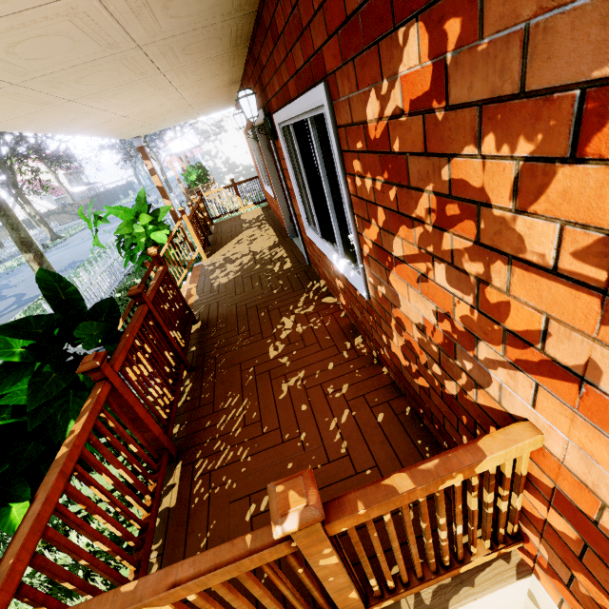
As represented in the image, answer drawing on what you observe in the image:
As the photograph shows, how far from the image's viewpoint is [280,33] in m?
2.14

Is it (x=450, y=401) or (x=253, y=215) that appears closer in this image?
(x=450, y=401)

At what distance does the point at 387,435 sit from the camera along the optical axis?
2119mm

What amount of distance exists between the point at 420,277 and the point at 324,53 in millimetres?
1229

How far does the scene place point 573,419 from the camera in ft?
2.73

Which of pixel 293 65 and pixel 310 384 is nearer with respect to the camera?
pixel 293 65

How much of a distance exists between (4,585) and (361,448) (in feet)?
5.78

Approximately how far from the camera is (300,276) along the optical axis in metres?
4.68

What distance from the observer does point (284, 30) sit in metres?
2.04

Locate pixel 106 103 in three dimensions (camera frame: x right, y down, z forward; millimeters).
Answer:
(-2469, -2504, 3789)

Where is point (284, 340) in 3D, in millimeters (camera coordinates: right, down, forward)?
(-218, 398, 3396)

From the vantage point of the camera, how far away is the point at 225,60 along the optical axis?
3625mm

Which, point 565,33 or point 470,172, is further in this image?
point 470,172

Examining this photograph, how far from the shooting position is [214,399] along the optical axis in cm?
291

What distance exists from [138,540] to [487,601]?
6.04 ft

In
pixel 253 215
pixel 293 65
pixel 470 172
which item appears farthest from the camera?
pixel 253 215

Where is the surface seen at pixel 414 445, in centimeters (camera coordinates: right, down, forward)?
(72, 93, 201)

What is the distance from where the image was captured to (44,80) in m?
2.48

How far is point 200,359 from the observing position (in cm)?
354

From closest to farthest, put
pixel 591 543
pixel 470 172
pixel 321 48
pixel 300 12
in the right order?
1. pixel 470 172
2. pixel 591 543
3. pixel 321 48
4. pixel 300 12

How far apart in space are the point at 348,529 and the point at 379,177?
1.43 m

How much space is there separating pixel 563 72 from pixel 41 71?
3307 millimetres

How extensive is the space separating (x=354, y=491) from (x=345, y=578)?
39cm
